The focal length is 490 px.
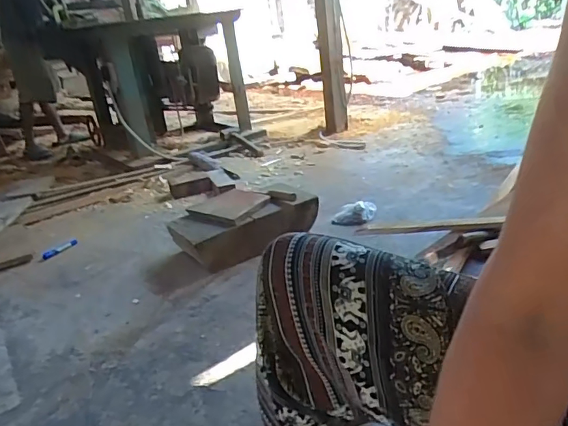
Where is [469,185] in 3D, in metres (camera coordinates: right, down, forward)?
(0.742, -0.108, 1.907)

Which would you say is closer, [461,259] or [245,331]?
[245,331]

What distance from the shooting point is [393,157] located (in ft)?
7.859

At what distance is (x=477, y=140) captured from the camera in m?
2.498

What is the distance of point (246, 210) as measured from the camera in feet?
5.154

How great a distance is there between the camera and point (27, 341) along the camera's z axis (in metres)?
1.324

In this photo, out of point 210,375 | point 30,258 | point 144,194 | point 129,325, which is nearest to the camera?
point 210,375

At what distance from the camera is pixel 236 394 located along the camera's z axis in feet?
3.326

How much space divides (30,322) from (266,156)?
1.502 meters

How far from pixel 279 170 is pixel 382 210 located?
75.4 cm

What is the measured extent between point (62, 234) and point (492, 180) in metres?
1.715

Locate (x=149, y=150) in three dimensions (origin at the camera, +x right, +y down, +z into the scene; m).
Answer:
(-0.746, -0.347, 2.759)

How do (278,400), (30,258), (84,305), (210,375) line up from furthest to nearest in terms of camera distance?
(30,258) > (84,305) > (210,375) > (278,400)

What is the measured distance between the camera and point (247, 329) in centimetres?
118.8

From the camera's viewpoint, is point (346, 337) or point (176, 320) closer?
point (346, 337)

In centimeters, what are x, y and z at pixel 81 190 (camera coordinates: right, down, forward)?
(-100.6, -11.2, 248.3)

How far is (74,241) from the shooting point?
6.144ft

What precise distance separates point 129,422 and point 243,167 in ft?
5.343

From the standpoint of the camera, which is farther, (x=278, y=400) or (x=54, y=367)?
(x=54, y=367)

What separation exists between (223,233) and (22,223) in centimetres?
114.8

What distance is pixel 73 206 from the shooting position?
7.519ft

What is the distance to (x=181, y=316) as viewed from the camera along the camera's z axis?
1.310 metres

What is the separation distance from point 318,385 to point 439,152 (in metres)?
2.071
